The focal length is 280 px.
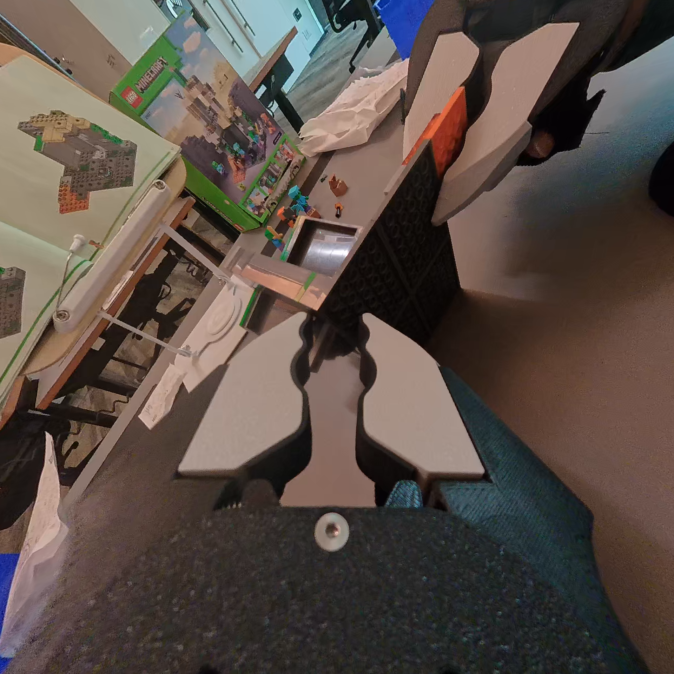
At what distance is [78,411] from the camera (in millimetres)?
1592

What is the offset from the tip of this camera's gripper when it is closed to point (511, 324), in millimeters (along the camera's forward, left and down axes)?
(52, -122, 0)

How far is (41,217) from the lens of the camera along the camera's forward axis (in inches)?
11.89

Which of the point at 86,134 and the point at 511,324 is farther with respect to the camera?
the point at 86,134

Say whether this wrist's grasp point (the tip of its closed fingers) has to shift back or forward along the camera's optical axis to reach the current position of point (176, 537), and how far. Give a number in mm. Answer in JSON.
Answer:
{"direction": "back", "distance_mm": 96}

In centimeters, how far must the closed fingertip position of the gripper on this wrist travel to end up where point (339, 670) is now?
11.9

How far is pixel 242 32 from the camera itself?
413.5cm

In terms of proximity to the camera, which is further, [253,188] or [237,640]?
[253,188]

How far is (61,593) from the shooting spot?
4.5 cm

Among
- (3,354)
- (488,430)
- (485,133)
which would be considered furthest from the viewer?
(3,354)

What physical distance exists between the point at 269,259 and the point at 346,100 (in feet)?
1.534

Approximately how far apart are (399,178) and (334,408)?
0.185 meters

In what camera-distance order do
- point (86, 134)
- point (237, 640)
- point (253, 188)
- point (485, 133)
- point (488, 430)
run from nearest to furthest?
point (237, 640) < point (488, 430) < point (485, 133) < point (86, 134) < point (253, 188)

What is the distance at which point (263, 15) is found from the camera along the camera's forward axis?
4274mm

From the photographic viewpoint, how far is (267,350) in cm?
10.0

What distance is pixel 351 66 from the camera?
3.082 meters

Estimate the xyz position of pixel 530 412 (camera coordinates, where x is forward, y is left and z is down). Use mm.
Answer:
(166, -113, 44)

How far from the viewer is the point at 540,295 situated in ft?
0.633

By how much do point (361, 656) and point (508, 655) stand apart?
0.019 metres

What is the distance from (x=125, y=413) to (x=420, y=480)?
2.071ft

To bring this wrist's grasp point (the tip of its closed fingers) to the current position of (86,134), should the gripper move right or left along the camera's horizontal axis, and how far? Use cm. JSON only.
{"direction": "left", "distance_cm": 29.2}

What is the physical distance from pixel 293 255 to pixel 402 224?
69 mm

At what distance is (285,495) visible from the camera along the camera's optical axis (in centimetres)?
23.8

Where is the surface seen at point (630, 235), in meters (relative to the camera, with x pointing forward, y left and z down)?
(0.178, -0.185, -0.064)

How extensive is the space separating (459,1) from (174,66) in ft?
1.601

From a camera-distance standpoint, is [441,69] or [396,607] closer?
[396,607]

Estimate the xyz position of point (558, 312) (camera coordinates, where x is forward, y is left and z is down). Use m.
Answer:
(0.182, -0.142, -0.016)
